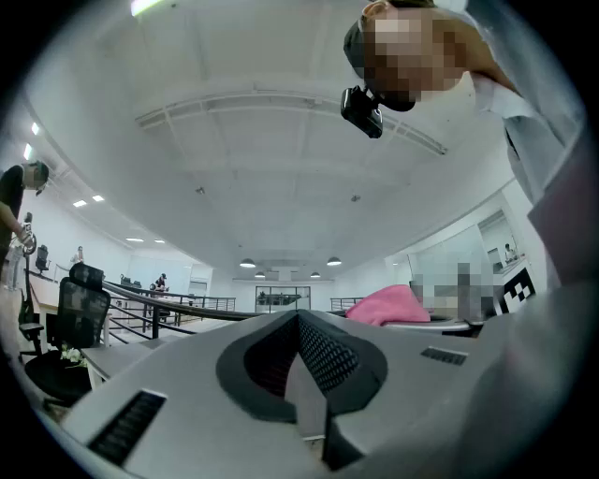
Estimate the camera's range to the surface at x=378, y=236.
a: 4.21 meters b: 2.82 meters
a

So how much further back is the surface at x=312, y=208 than the surface at x=403, y=169, then?
a: 5.14 meters b: 1.35 meters c: 2.63 meters
b

What's the depth of the pink cloth at x=387, y=304 in this frame?
a: 0.04 meters b: 0.07 meters c: 0.11 meters d: 0.17 meters
d

Range to the surface at x=270, y=152?
a: 1.18 meters b: 2.38 meters
b

How far does the camera sit from the surface at x=291, y=113?
a: 0.44 meters b: 1.73 meters c: 1.10 meters d: 0.70 meters
b

From the camera's point of view, is the surface at x=264, y=272 more than 20 meters away?
a: No b: Yes
a

Depth reading at the surface at x=217, y=192?
a: 0.98 meters b: 3.22 meters c: 1.77 meters d: 0.54 meters
b

